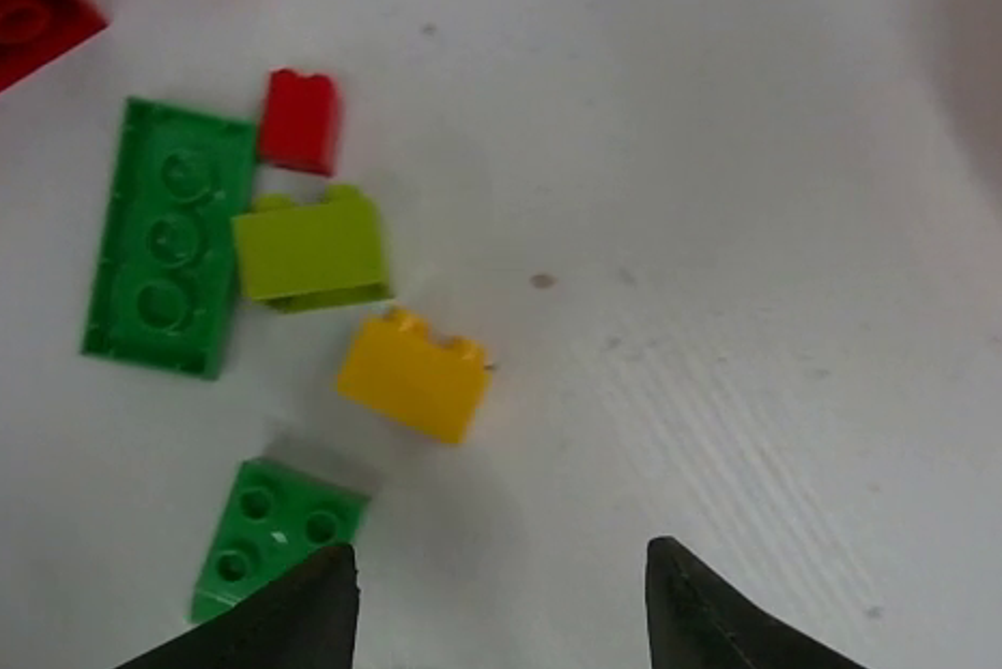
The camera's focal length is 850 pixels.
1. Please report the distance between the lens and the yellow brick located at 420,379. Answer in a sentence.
The z-distance from the camera to the yellow brick located at 420,379 is 192 mm.
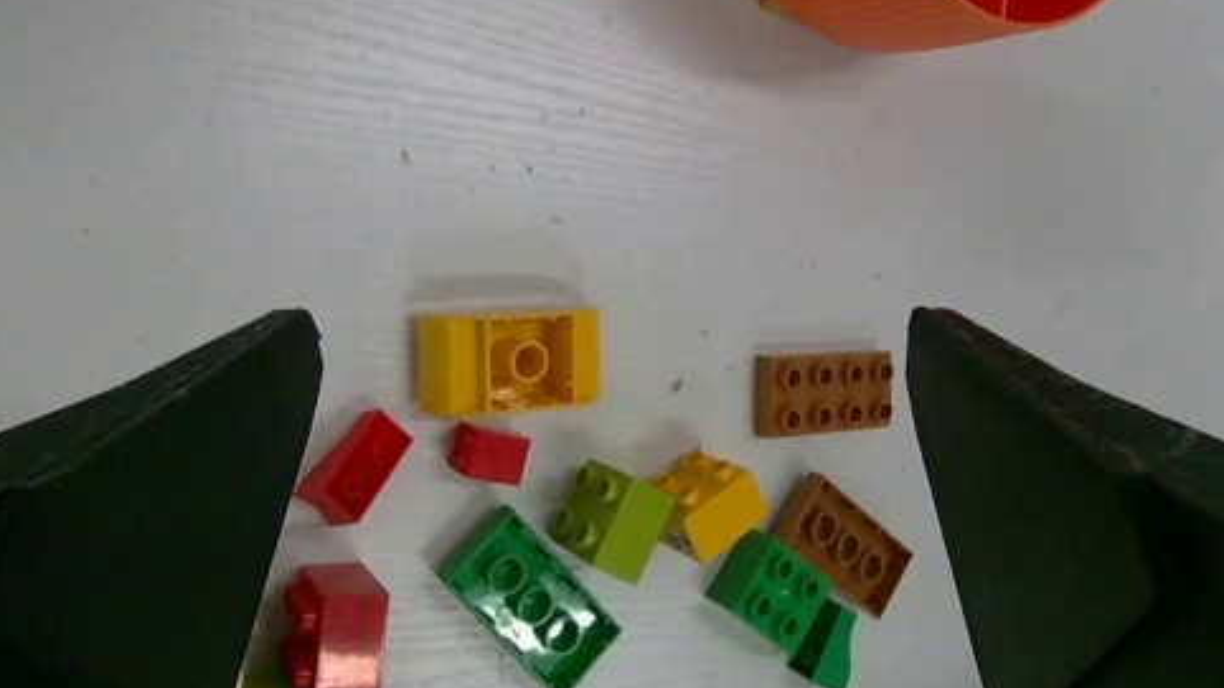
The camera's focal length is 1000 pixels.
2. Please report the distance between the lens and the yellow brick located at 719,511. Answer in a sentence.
The z-distance from the camera to the yellow brick located at 719,511 is 344 mm.
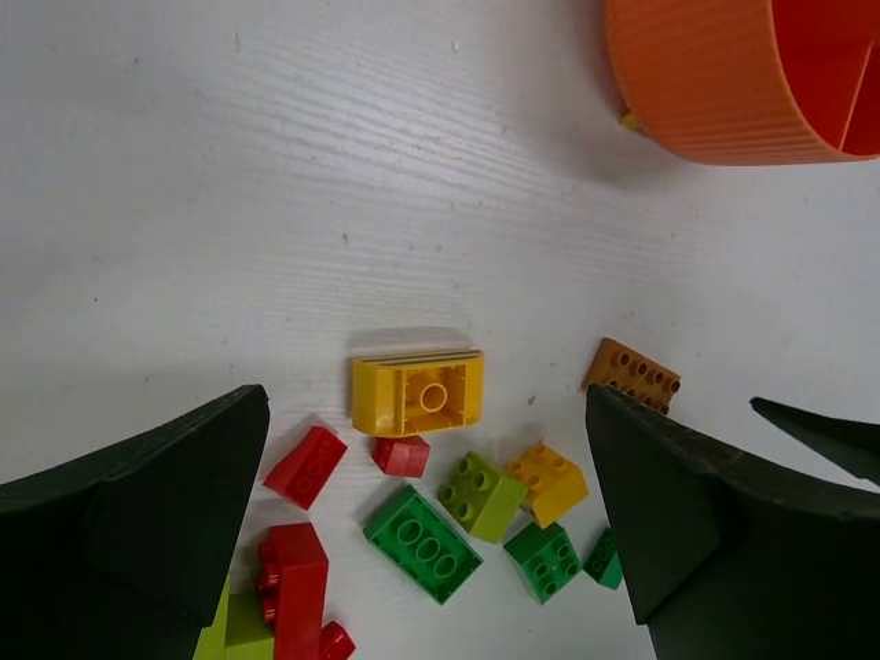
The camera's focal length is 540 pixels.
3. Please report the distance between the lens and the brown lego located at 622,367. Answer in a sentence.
The z-distance from the camera to the brown lego located at 622,367 is 297 mm.
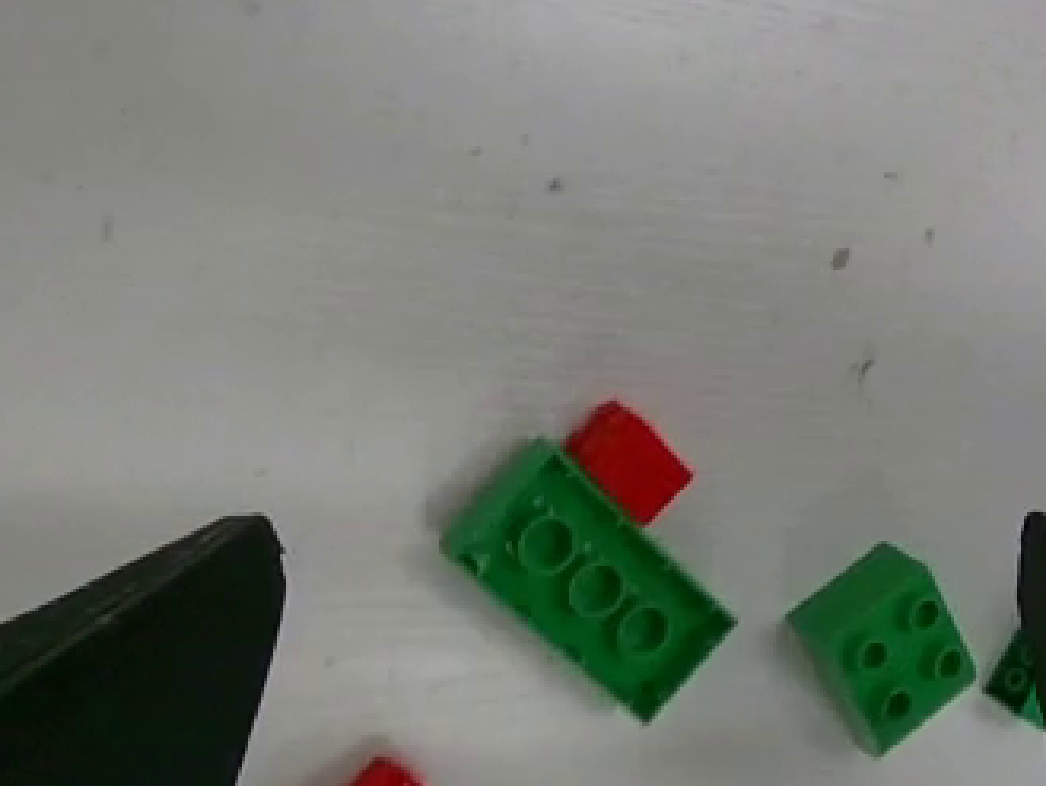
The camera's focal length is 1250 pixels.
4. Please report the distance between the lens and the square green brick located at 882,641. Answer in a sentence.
The z-distance from the camera to the square green brick located at 882,641 is 290 mm.
